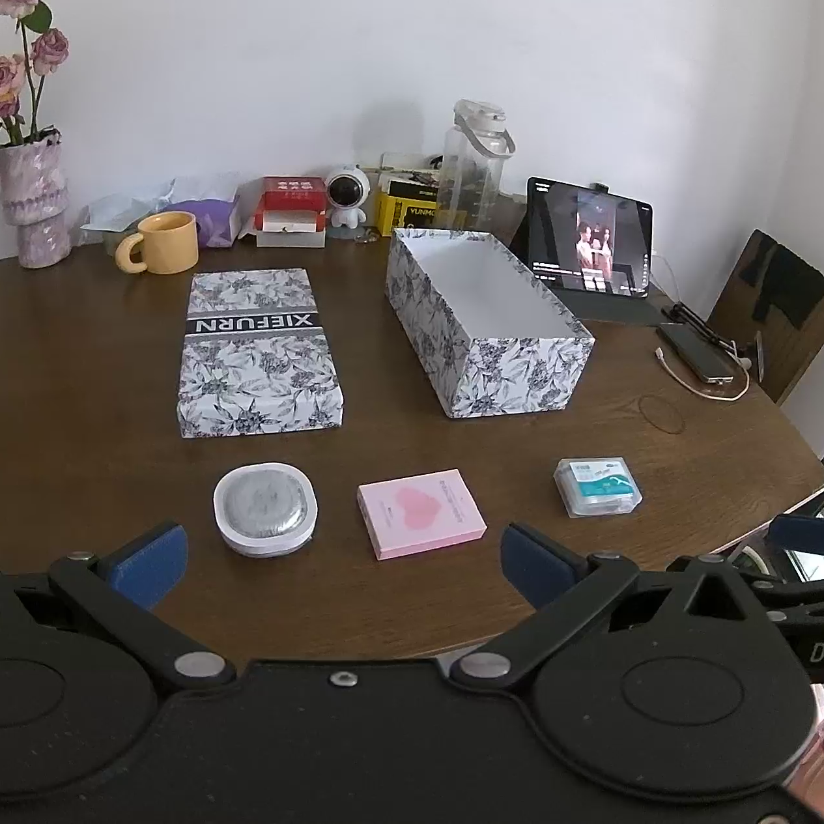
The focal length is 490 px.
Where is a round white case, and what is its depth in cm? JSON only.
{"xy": [266, 509], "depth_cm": 36.0}
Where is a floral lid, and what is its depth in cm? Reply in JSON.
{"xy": [260, 352], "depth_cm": 49.9}
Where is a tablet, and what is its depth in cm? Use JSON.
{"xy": [589, 241], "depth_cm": 74.1}
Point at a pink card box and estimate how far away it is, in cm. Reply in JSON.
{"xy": [419, 513], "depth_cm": 38.5}
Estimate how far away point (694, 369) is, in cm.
61.8
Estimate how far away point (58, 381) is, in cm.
49.8
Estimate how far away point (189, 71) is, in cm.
64.8
